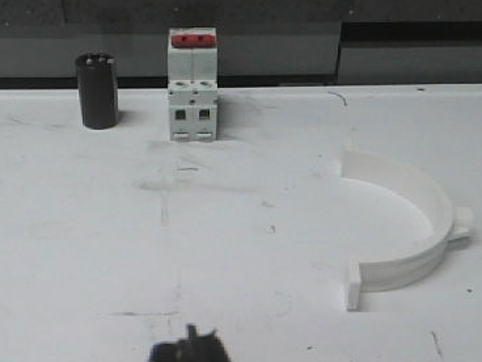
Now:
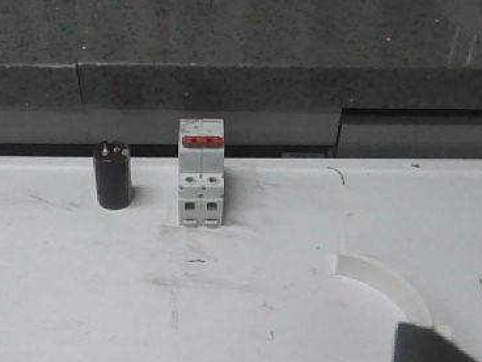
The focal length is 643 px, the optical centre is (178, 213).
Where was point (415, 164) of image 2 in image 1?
[420, 88]
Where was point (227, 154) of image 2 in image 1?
[220, 81]
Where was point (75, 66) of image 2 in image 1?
out of view
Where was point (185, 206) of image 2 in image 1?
[175, 116]
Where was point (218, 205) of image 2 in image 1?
[211, 113]
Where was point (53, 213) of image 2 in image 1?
[33, 133]
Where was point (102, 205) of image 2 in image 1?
[87, 125]
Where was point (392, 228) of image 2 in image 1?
[399, 139]
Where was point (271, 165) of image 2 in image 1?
[268, 92]
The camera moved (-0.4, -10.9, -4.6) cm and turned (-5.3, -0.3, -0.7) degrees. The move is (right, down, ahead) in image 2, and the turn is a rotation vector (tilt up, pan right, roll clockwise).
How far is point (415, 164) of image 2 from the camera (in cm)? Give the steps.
Match in image 1: (420, 88)
Lens distortion: small
Without the rotation = (420, 88) rotated by (5.3, 0.3, 0.7) degrees = (431, 28)
Shift in y = 28 - 164 = -136 px
Pixels from centre = 28 - 213 = -185 px
Depth = (focal length * move down - pixels from centre * move ahead) / shift = (643 * (-10.9) - (-185) * (-4.6)) / (-136) = (-7008.7 - 851) / (-136) = -7859.7 / (-136) = 57.8 cm
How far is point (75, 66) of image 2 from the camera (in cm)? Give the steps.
Match in image 1: out of view, so can't triangulate
Depth: about 53.2 cm
